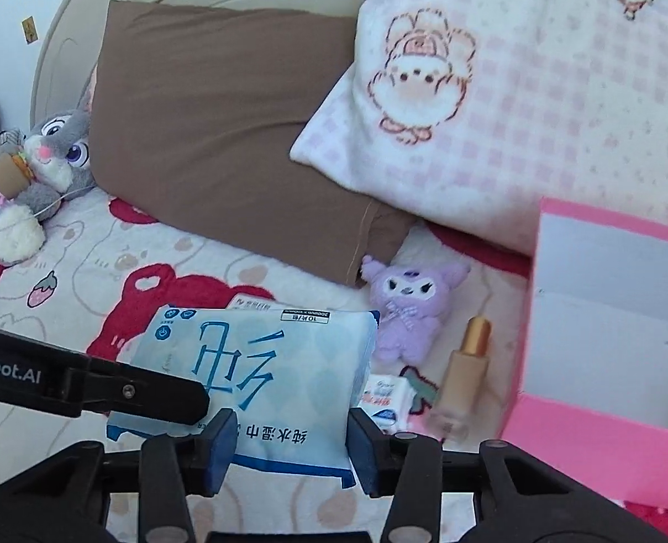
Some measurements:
**Please report the distance between the lens and the spot at [509, 99]. Reply in plain English.**
About 35.1 cm.

**Which of these is closer to the viewer: the spot at [534, 141] or the spot at [64, 458]? Reply in plain English.**
The spot at [64, 458] is the nearer one.

**For this image, is the spot at [375, 84] less than 21 cm away from the camera?**
no

**In this picture, how far from the camera is the spot at [551, 98]? Reply in plain English.**
Close to 34.4 cm.

**From the spot at [246, 35], how far is the spot at [411, 313]? Reply in plain English.**
Somewhere around 44.0 cm.

**Taking depth into account, what's the distance between the spot at [64, 458] and the spot at [534, 141]? Reply in plain English.**
Estimated: 42.2 cm.

**In the actual world, the spot at [509, 99] is how far from the spot at [375, 84]? Reply in plain English.**
Looks like 13.2 cm.

